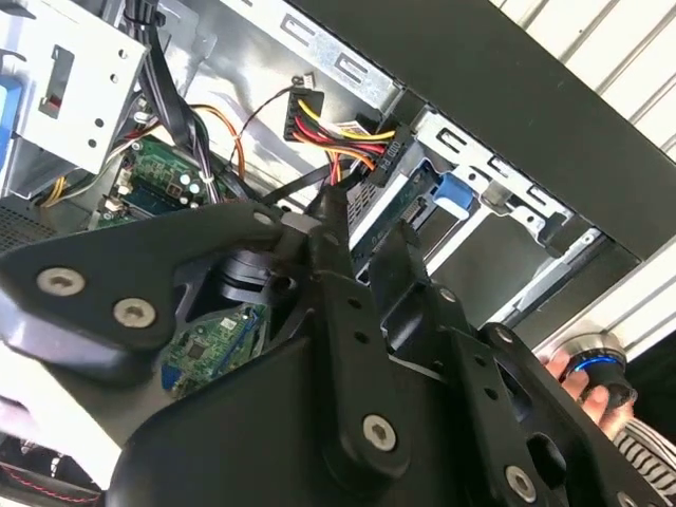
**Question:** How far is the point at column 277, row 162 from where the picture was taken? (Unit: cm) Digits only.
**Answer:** 34

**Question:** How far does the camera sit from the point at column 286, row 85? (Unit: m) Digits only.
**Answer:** 0.31

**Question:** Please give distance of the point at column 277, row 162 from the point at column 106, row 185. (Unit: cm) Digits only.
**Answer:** 15

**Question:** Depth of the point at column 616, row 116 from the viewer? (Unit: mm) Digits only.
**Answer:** 150

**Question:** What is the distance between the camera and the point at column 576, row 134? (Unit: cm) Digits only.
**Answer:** 15

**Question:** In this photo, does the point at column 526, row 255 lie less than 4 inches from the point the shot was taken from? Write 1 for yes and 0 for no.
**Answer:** 0

